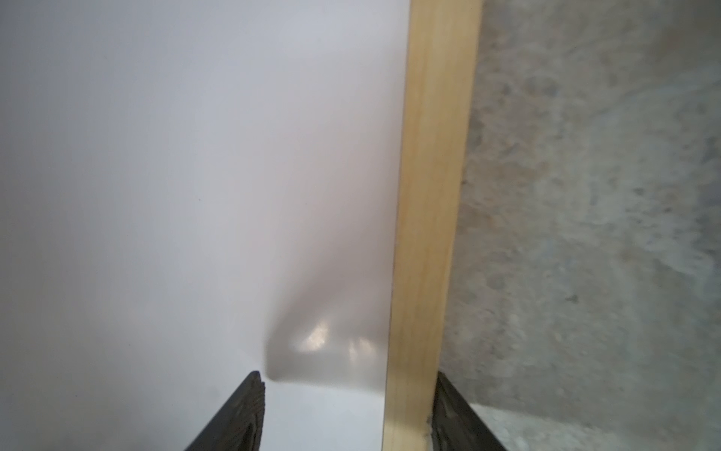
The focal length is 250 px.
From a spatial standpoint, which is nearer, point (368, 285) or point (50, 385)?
point (368, 285)

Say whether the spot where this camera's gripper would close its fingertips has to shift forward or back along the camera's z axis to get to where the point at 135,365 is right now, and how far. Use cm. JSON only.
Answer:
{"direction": "forward", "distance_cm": 4.2}

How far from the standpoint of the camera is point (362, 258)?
0.09 m

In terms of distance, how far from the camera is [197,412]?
135mm

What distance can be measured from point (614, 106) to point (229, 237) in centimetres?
12.4

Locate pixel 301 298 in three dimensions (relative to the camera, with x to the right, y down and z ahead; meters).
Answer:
(-0.019, 0.021, 0.101)

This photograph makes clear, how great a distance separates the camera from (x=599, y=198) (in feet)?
0.23

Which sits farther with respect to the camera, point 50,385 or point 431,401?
point 50,385

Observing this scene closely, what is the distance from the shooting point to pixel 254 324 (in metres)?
0.11

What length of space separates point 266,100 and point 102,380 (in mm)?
182

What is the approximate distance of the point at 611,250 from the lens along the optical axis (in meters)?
0.07

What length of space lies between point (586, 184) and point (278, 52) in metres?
0.10

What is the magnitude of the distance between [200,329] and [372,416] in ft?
0.28

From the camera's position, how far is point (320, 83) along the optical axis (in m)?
0.08

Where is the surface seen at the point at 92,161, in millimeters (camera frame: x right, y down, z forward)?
(-106, -33, 105)

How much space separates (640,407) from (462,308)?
0.204 ft

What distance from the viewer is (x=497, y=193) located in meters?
0.08

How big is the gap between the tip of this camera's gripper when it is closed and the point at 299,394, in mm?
33

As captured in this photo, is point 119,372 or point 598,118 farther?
point 119,372

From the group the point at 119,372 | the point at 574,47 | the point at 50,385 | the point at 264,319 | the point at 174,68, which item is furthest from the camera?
the point at 50,385

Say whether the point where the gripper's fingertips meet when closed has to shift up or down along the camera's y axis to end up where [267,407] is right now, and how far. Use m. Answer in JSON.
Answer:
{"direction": "down", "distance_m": 0.024}

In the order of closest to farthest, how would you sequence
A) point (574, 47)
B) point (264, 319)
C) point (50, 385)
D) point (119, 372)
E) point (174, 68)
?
point (574, 47)
point (174, 68)
point (264, 319)
point (119, 372)
point (50, 385)

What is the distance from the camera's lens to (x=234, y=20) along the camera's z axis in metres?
0.08

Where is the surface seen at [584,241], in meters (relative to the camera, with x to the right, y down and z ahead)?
(0.070, -0.001, 0.074)

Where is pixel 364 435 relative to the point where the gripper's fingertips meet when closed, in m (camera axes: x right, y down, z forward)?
(0.009, 0.029, 0.018)

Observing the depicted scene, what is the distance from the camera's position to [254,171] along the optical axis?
0.292 ft

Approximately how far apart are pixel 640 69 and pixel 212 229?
5.35 inches
